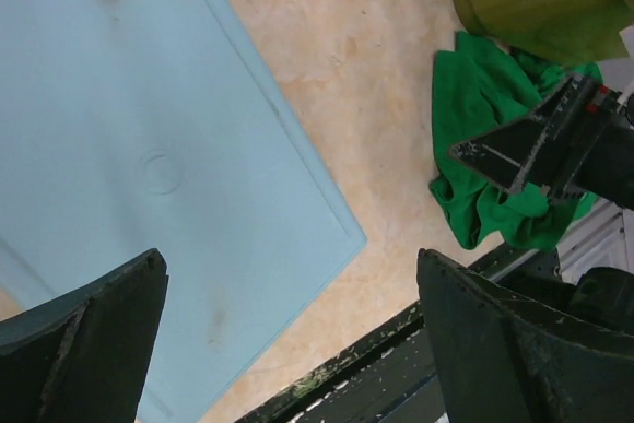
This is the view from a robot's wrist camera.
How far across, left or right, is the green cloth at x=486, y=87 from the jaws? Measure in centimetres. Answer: Right 22.0 centimetres.
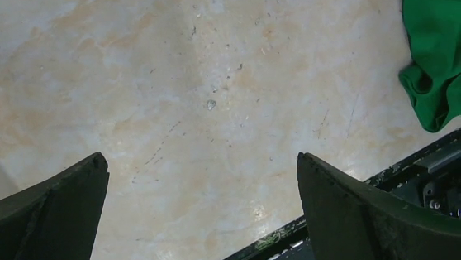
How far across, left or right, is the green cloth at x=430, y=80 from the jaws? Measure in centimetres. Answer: Right 24.6 centimetres.
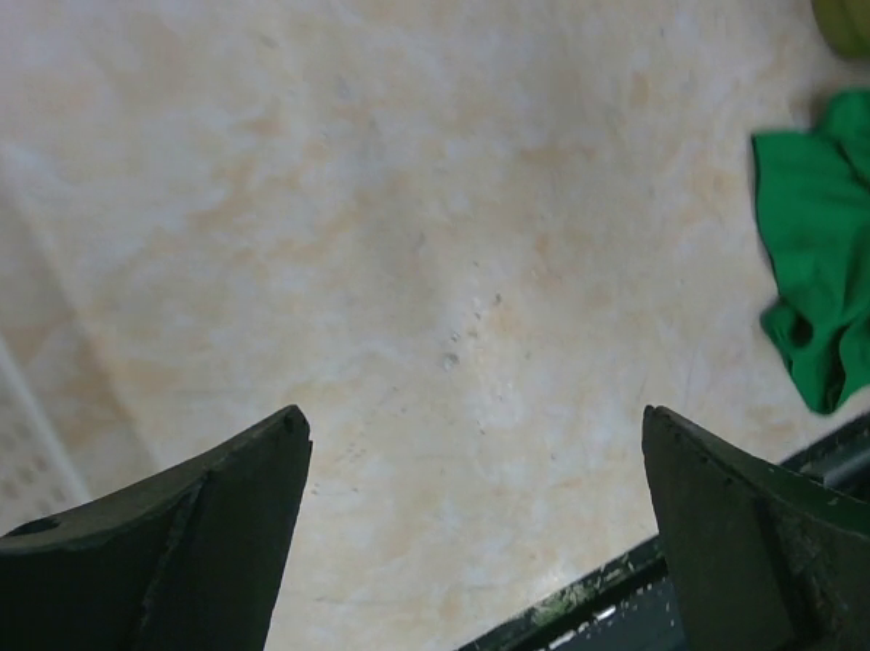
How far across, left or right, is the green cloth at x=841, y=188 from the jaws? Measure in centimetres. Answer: Right 25.2 centimetres.
